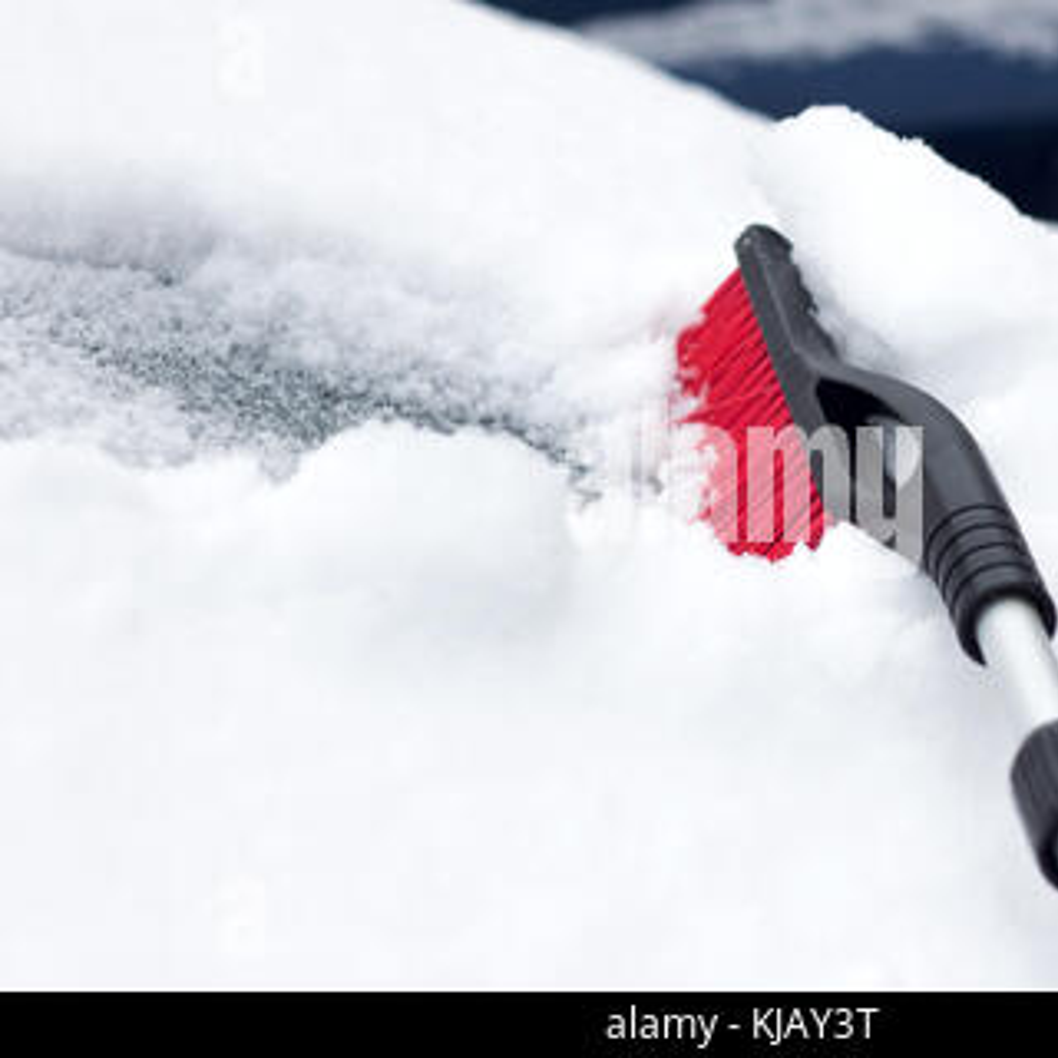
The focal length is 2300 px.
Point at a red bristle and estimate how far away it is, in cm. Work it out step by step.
Position in the image: (735, 414)
Edges: (715, 292), (778, 560)
Size in the image = √((778 - 715)² + (560 - 292)²) = 275 px
Real size ≈ 16.5 cm
Depth = focal length × real size / size in the image = 2300 × 16.5 / 275 = 138.0 cm
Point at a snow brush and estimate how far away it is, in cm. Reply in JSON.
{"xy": [957, 537], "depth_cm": 118.0}
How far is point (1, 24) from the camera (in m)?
1.471
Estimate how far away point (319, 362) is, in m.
1.368
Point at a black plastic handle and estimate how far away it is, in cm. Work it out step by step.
Position in the image: (871, 398)
Edges: (735, 246), (1049, 633)
Size in the image = √((1049 - 735)² + (633 - 246)²) = 498 px
Real size ≈ 26.8 cm
Depth = focal length × real size / size in the image = 2300 × 26.8 / 498 = 123.8 cm
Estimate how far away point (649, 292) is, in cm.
143.5
